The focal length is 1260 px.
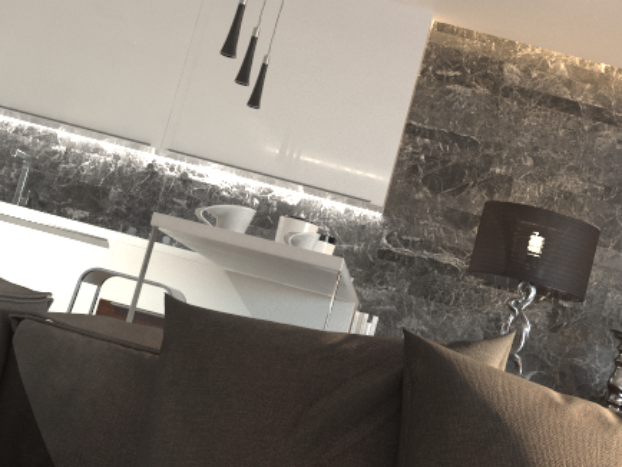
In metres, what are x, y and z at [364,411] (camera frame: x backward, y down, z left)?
(-1.54, 0.22, -0.07)

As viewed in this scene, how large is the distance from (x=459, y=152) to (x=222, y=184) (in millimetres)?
1248

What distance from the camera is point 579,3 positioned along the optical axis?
5574 millimetres

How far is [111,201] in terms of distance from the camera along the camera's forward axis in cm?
665

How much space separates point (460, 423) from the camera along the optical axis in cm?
146

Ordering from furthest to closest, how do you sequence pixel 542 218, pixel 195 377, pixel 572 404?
pixel 542 218
pixel 195 377
pixel 572 404

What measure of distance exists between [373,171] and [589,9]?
135 centimetres

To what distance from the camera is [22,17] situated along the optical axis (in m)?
6.43

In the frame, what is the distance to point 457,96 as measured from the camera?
6.63m

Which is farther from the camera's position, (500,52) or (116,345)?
(500,52)

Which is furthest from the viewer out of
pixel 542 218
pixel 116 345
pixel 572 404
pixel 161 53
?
pixel 161 53

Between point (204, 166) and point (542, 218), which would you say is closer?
point (542, 218)

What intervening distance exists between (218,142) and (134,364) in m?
4.59

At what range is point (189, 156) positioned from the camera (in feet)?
20.7

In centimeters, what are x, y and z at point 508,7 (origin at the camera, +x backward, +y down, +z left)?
(-593, -108, -94)

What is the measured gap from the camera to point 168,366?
5.40 ft

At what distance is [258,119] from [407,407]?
485 centimetres

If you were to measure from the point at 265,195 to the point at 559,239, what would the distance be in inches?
62.5

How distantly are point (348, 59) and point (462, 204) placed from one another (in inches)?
38.2

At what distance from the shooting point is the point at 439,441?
1.45 meters

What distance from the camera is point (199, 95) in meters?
6.34

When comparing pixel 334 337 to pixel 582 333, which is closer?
pixel 334 337

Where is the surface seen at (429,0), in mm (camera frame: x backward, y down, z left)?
(-6171, -1151, -586)
